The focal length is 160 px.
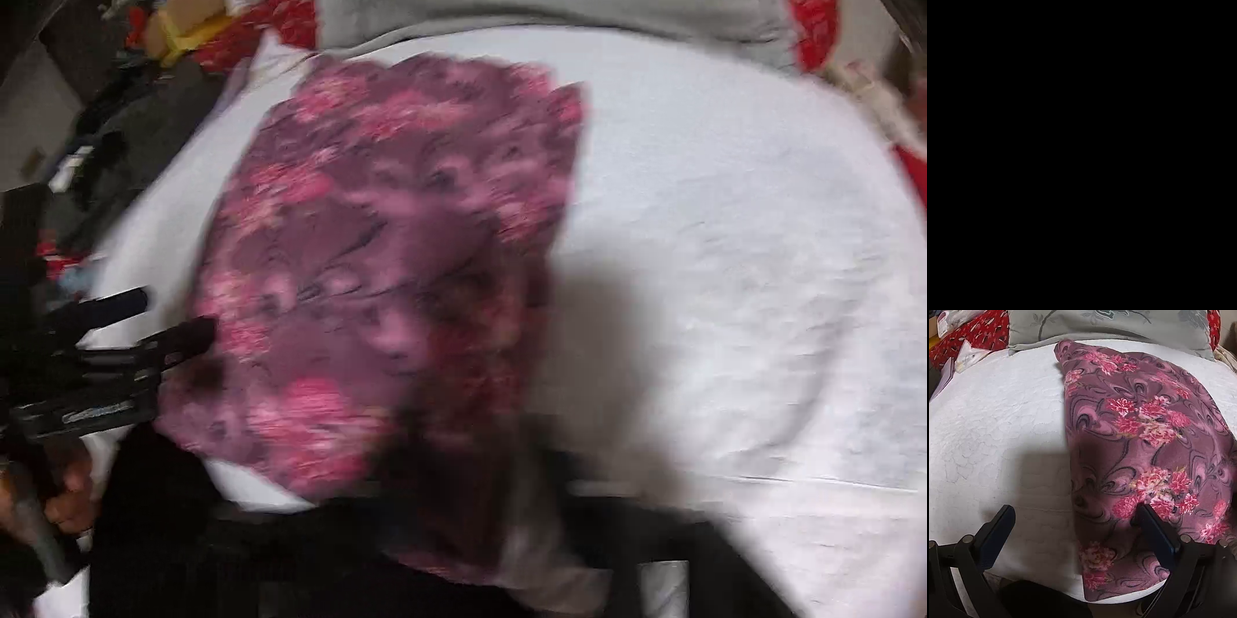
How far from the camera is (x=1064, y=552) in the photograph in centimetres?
11.8

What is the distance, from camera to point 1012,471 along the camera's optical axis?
0.152m

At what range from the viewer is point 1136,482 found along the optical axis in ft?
0.351

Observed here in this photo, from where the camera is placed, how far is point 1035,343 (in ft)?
1.005

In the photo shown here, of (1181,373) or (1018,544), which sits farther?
(1181,373)

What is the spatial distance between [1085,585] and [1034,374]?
308 millimetres

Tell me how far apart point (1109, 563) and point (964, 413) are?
0.303 metres

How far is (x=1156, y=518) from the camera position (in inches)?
3.36

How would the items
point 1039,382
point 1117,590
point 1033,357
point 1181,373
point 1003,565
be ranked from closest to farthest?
point 1117,590 → point 1003,565 → point 1181,373 → point 1039,382 → point 1033,357

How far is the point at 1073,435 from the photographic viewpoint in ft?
0.411

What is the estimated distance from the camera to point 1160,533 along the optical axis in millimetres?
74

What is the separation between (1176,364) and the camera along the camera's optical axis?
237mm

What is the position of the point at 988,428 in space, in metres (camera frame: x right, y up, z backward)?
(-0.130, 0.048, -0.181)

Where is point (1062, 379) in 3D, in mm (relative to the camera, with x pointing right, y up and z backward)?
(-31, 134, -218)

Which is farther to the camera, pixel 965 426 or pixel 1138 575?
pixel 965 426

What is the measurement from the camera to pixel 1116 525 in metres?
0.102

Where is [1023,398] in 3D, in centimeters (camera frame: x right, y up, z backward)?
(-8.7, 9.7, -20.4)

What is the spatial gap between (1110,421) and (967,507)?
0.578 feet

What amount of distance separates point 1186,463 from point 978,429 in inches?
9.79

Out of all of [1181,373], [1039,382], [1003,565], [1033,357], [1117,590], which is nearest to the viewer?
[1117,590]

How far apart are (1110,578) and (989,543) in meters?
0.088

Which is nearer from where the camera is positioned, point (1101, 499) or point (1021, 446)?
point (1101, 499)

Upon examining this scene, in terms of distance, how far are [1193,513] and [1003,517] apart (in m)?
0.144
